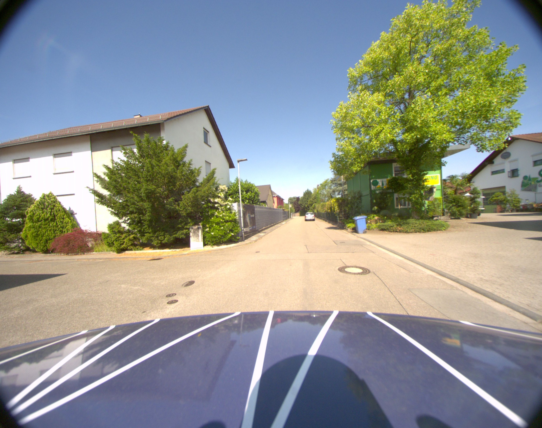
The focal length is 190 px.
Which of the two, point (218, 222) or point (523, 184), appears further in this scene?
point (523, 184)

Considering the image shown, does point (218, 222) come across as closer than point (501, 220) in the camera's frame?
Yes

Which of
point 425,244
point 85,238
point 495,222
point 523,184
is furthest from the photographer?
point 523,184

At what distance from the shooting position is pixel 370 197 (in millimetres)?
17750

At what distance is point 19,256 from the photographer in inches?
442

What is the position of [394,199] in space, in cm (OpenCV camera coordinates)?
(1121, -157, 1746)

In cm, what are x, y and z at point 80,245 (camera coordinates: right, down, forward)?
(-1046, 160, 1039)

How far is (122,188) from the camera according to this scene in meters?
8.32

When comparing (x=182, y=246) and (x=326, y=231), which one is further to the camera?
(x=326, y=231)

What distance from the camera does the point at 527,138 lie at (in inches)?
887

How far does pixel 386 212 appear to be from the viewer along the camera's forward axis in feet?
47.3

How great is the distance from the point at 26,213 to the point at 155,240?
8.67 meters

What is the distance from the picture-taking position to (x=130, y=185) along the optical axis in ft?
28.9

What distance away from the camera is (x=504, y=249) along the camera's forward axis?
6.01m

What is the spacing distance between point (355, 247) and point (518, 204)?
29.3 m

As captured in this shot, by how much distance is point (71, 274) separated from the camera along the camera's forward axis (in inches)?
262

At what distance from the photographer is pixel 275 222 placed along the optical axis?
27071 mm

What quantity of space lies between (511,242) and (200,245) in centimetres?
1252

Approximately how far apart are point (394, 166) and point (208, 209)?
64.3ft

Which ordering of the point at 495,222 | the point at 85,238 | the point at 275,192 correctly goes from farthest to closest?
1. the point at 275,192
2. the point at 495,222
3. the point at 85,238

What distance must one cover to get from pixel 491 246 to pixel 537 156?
29990 millimetres

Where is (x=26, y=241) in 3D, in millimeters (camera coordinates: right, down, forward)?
(-13871, 1457, 10767)

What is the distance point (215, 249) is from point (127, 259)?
3887 mm
